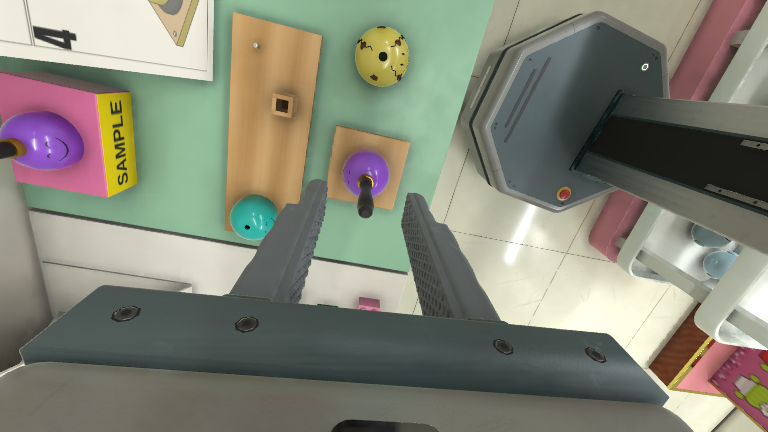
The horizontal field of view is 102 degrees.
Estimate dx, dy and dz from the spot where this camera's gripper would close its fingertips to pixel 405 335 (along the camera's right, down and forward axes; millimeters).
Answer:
(17, 36, -135)

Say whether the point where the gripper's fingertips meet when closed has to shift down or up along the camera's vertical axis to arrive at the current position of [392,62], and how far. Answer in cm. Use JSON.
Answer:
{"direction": "up", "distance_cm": 14.8}

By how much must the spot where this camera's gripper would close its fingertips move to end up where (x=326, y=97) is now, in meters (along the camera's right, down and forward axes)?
(-0.054, -0.127, 0.153)

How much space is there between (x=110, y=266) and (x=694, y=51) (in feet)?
5.61

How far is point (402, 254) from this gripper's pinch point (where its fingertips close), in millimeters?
253

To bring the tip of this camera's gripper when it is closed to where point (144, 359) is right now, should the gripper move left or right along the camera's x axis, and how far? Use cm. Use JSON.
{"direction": "left", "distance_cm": 3.1}

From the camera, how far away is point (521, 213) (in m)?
1.35

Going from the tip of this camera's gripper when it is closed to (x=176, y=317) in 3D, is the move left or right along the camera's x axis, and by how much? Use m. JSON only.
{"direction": "left", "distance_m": 0.032}

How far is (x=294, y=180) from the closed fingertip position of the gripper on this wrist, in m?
0.21

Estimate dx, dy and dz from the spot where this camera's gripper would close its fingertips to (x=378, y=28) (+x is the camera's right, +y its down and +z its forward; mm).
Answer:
(6, -181, 112)

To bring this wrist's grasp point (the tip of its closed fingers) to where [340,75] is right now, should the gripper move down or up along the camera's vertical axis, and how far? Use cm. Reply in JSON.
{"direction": "up", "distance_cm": 14.8}

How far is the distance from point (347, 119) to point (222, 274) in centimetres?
28.2

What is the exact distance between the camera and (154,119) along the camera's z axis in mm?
361

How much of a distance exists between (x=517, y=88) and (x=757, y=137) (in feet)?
1.61

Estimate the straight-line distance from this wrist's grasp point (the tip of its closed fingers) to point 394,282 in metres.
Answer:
0.28

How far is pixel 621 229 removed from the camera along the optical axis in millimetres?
1265

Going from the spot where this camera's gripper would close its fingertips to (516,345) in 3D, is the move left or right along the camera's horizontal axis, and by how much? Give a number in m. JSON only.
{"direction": "right", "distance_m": 0.044}

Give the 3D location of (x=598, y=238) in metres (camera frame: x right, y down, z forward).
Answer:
(0.915, 0.096, 1.348)

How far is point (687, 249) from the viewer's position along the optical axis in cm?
122.8

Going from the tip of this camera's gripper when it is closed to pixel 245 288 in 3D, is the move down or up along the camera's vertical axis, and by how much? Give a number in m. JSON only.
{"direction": "down", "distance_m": 0.030}
